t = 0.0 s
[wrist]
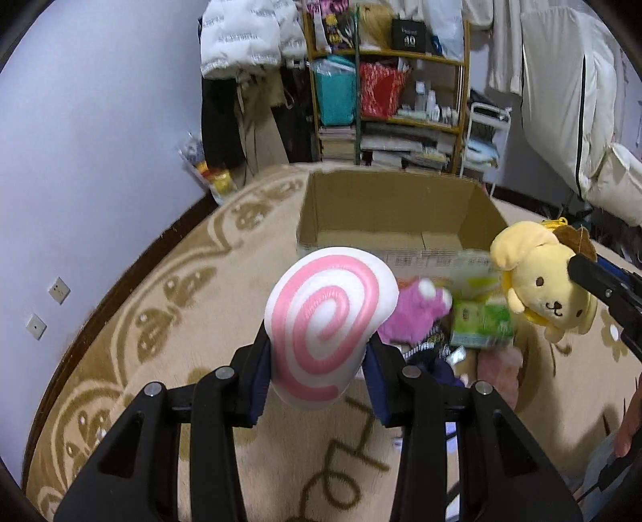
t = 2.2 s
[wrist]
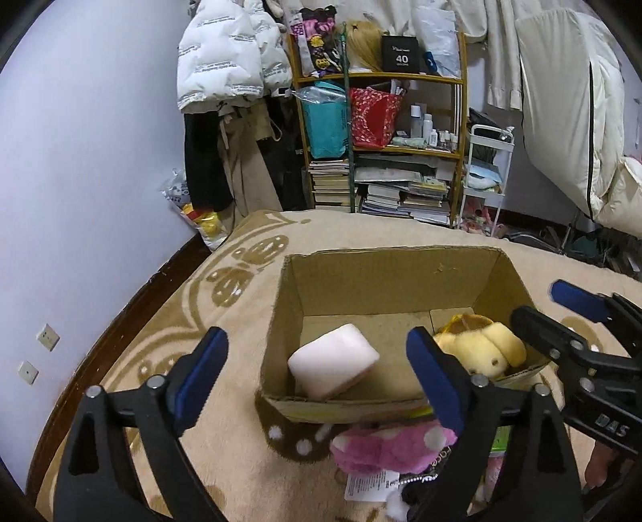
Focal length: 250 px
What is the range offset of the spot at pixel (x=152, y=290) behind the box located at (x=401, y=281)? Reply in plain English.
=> by 741mm
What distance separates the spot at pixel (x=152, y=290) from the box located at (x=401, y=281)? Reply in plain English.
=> 1165mm
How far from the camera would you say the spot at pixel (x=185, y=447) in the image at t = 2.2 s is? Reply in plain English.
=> The spot at pixel (x=185, y=447) in the image at t = 2.2 s sits about 193mm away.
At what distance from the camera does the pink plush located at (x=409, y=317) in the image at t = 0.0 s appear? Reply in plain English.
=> About 211mm.
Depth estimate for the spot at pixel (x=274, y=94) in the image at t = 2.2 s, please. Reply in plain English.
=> Roughly 797mm from the viewpoint.
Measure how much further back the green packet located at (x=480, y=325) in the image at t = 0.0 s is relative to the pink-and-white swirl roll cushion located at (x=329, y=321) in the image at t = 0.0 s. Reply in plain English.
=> Roughly 120mm.
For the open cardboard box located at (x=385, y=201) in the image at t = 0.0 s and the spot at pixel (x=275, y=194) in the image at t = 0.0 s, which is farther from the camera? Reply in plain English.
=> My answer is the spot at pixel (x=275, y=194) in the image at t = 0.0 s.
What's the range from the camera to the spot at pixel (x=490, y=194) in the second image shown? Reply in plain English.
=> The depth is 833mm.
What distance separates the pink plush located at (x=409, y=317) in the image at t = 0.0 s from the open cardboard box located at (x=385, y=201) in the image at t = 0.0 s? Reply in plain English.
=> It comes to 186mm.
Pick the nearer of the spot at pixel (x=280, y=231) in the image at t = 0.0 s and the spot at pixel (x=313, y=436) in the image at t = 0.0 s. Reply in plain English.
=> Pretty sure it's the spot at pixel (x=313, y=436) in the image at t = 0.0 s.
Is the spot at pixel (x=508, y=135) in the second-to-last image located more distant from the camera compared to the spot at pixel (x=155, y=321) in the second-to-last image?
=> yes
